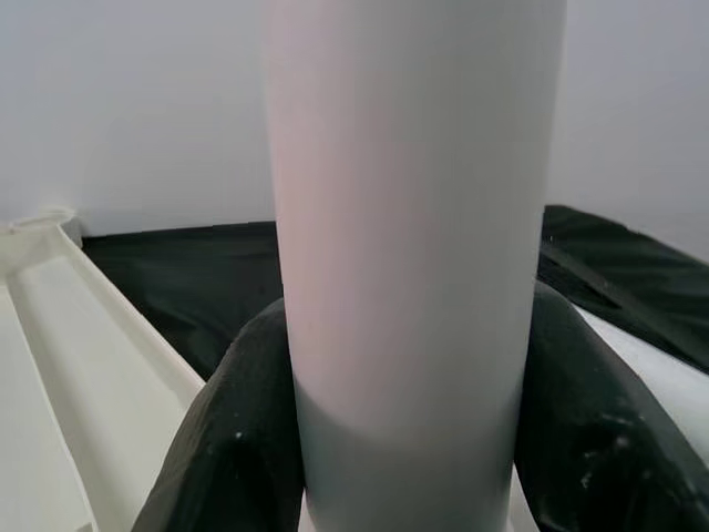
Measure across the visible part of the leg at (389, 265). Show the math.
Actual size ≈ 3.5 cm
Opposite edges: (281, 265), (536, 265)
Size in the image = 536 − 281 = 255 px
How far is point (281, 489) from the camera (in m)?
0.061
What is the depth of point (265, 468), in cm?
5.7
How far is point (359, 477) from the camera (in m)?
0.063
